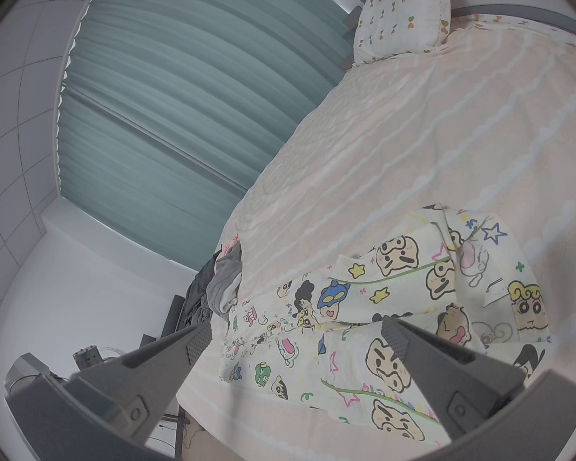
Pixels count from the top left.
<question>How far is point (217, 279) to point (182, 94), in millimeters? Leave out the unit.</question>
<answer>1486</answer>
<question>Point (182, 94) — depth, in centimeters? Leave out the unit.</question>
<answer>113</answer>
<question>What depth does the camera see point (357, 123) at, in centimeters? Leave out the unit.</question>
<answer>44</answer>
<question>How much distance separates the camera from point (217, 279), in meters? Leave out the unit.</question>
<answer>0.60</answer>
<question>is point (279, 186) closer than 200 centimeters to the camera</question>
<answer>yep</answer>
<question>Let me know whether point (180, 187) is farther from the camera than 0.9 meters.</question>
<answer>yep</answer>
